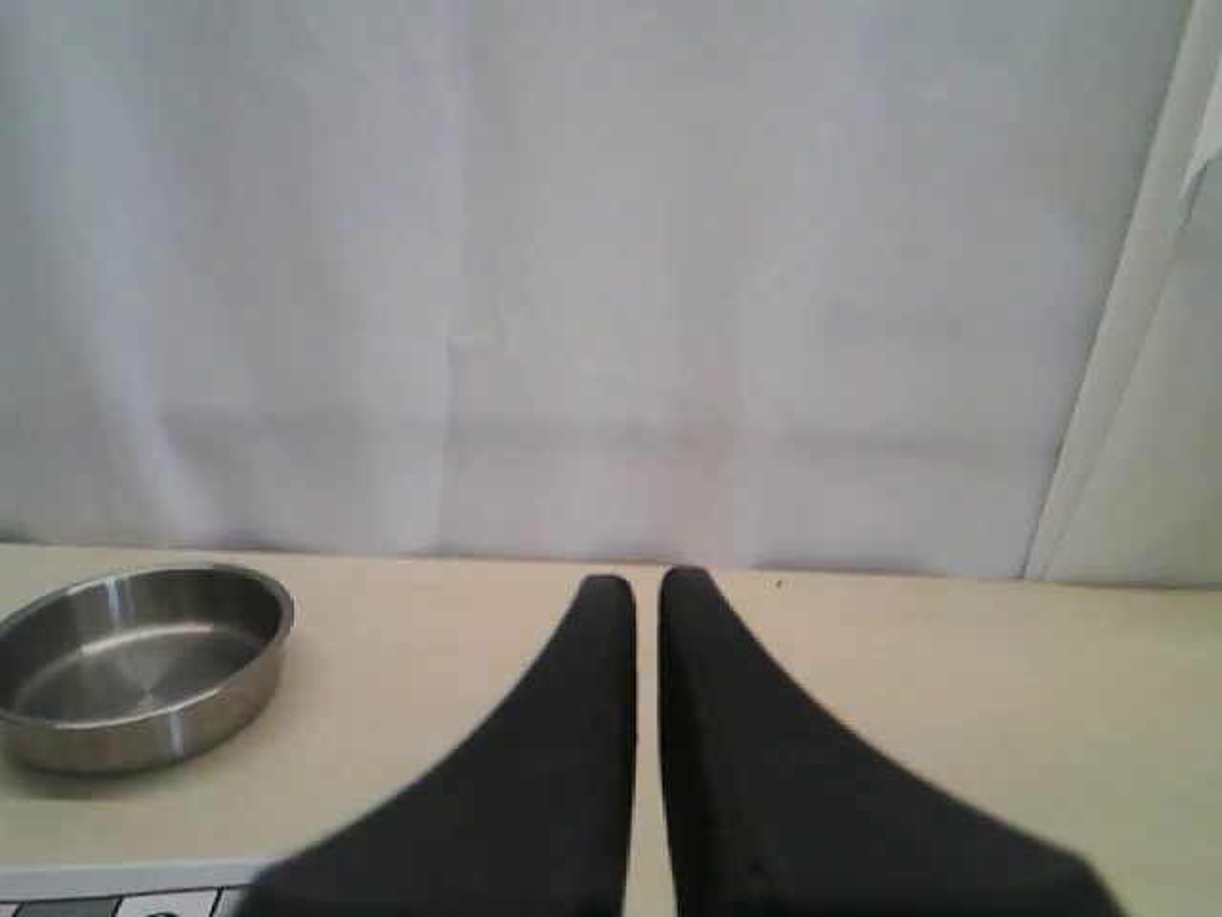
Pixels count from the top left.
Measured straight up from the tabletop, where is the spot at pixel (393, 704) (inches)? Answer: ~0.0 in.
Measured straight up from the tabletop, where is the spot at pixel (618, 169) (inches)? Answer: ~12.3 in.
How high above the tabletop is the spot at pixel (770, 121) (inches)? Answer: ~13.7 in.
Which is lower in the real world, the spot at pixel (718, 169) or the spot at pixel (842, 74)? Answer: The spot at pixel (718, 169).
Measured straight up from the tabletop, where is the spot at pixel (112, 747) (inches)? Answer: ~1.1 in.
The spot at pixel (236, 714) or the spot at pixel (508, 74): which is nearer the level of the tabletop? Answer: The spot at pixel (236, 714).
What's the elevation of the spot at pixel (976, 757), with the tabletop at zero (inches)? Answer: ~0.0 in.
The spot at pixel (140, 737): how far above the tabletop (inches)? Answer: ~1.2 in.
